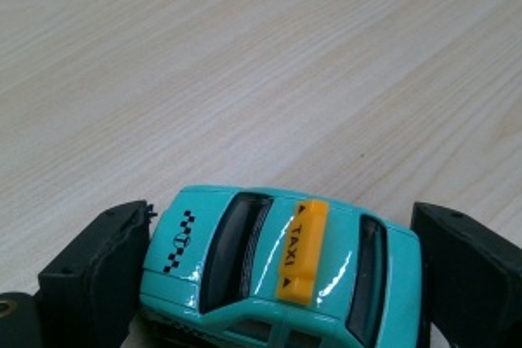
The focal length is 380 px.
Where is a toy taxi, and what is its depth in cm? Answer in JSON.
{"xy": [283, 290], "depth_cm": 6.8}
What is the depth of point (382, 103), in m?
0.140
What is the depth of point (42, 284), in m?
0.063
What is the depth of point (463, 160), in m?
0.128
